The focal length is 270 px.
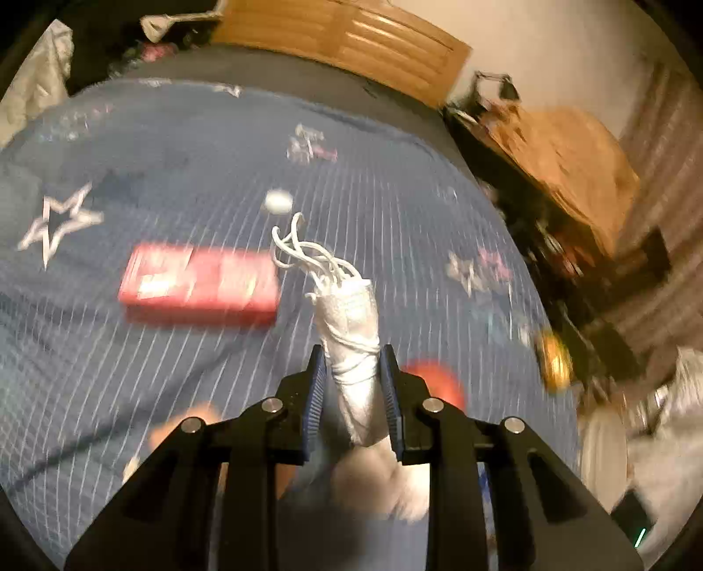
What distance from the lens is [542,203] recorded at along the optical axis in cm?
110.5

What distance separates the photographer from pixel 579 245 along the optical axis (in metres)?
1.056

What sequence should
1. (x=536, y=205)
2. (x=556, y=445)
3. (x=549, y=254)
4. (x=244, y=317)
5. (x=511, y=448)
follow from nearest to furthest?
1. (x=511, y=448)
2. (x=244, y=317)
3. (x=556, y=445)
4. (x=549, y=254)
5. (x=536, y=205)

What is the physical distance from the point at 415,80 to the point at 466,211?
1295mm

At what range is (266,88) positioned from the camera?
24.74 inches

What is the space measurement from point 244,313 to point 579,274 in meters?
1.524

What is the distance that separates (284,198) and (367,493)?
1.105ft

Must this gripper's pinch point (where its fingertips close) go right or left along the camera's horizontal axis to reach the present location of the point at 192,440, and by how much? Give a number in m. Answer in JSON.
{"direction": "left", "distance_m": 0.044}

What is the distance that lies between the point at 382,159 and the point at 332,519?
1.940ft

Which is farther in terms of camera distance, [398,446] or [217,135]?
[217,135]

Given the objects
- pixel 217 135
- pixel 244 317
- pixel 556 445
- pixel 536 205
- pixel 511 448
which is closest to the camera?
pixel 511 448

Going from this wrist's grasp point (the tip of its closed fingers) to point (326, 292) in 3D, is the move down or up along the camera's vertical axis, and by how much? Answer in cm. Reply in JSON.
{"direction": "up", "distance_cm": 3.3}

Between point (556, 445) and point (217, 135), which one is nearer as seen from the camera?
point (556, 445)

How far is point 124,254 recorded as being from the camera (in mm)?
191

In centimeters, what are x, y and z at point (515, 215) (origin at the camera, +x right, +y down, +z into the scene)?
(83.3, -38.1, 118.5)

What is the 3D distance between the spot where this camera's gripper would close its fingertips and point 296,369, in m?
0.097

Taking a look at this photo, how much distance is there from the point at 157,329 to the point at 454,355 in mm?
292

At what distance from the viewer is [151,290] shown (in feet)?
0.517

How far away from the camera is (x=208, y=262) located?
19.4 centimetres

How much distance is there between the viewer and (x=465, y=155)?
108.1cm

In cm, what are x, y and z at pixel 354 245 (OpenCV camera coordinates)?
(0.1, -5.4, 33.2)

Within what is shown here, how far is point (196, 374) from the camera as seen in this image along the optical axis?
0.170 meters

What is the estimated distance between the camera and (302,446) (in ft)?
0.205

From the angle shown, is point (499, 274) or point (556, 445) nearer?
point (556, 445)

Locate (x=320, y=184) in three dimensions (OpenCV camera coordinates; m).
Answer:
(-0.052, -0.159, 0.388)

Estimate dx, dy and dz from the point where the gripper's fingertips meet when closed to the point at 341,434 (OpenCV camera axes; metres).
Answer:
(-0.010, 0.077, 0.056)

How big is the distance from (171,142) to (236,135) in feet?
0.402
